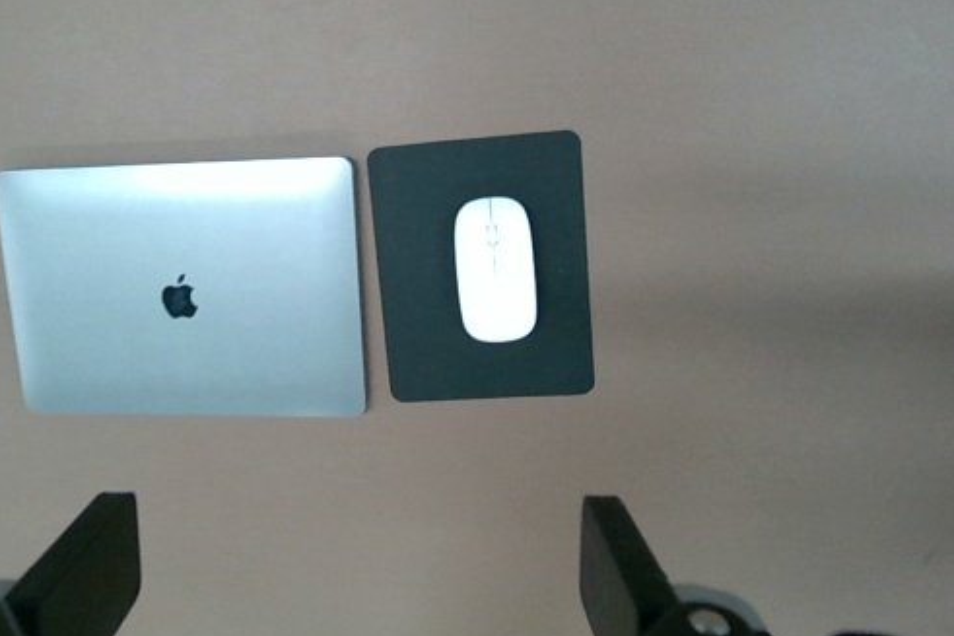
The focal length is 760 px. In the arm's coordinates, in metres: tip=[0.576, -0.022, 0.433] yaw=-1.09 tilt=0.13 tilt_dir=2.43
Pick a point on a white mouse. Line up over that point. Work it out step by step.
White mouse: at (492, 240)
Spot straight below the gripper: (461, 255)
Offset right in the image ≈ 0.023 m
Offset up in the image ≈ 0.012 m
Image right, in the arm's axes = (cos(yaw), sin(yaw)) = (cos(-1.09), sin(-1.09)) = (0.462, -0.887)
Image up, in the arm's axes = (-sin(yaw), cos(yaw)) = (0.887, 0.462)
Move = offset right × image right + offset up × image up = 0.023 × (0.462, -0.887) + 0.012 × (0.887, 0.462) = (0.021, -0.015) m
New position = tip + move = (0.576, -0.022) + (0.021, -0.015) = (0.597, -0.037) m
Length of the move = √(0.021² + (-0.015)²) = 0.026 m
Lined up to begin with (within 0.02 m)? 0.026 ≥ 0.02, so no
